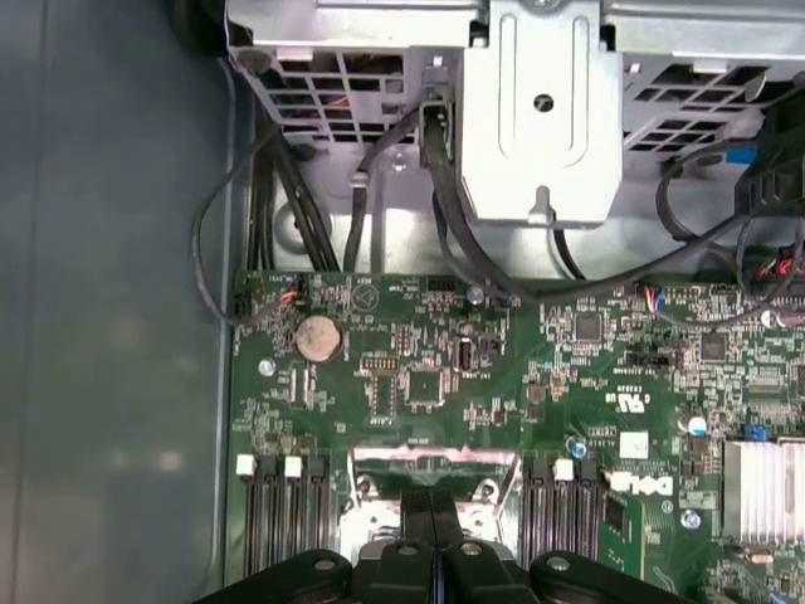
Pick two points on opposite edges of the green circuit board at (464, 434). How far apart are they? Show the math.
Actual size: about 22.5 cm
Endpoints: (230, 425), (722, 445)
Size in pixels = sqrt((722 - 230)^2 + (445 - 425)^2) = 492 px
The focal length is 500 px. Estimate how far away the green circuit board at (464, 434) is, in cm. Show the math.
Depth = focal length * actual size / size in pixels = 500 * 22.5 / 492 = 22.9 cm
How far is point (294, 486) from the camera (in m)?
0.22
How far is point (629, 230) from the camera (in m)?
0.24
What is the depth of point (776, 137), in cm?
17.4
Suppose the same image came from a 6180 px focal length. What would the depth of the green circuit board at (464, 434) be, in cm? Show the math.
Depth = focal length * actual size / size in pixels = 6180 * 22.5 / 492 = 282.6 cm
